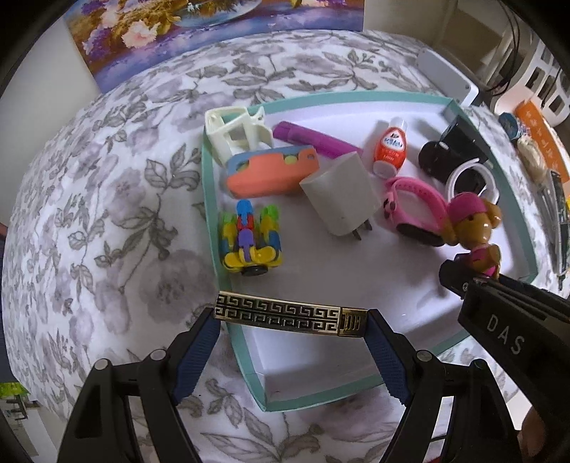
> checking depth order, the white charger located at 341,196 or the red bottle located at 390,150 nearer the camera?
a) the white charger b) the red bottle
a
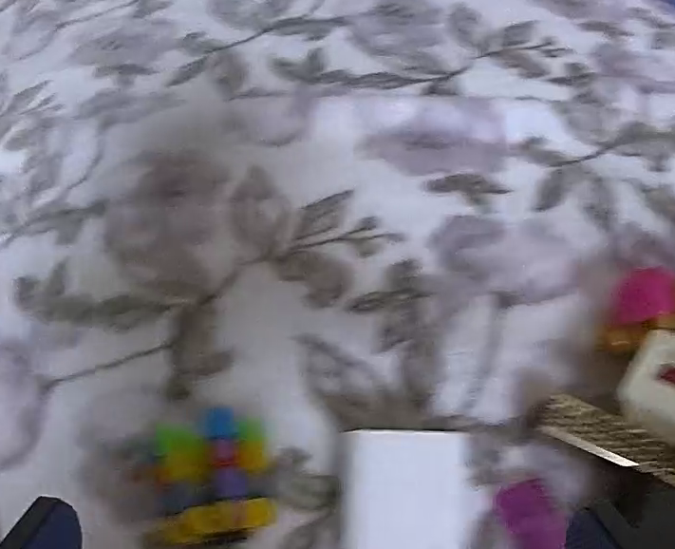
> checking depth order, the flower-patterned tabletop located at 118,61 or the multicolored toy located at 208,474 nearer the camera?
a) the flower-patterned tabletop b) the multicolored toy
b
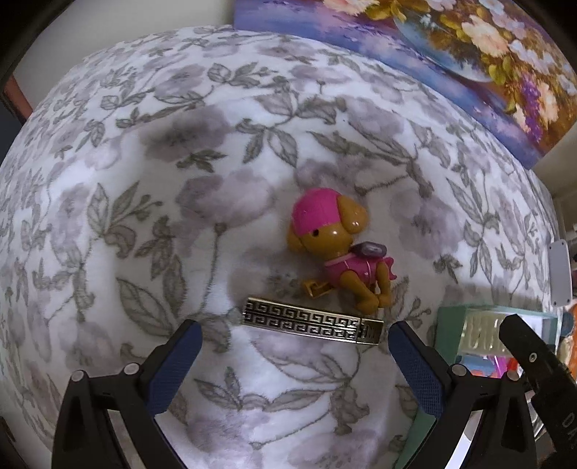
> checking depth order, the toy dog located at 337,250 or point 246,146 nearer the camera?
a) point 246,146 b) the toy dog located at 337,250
b
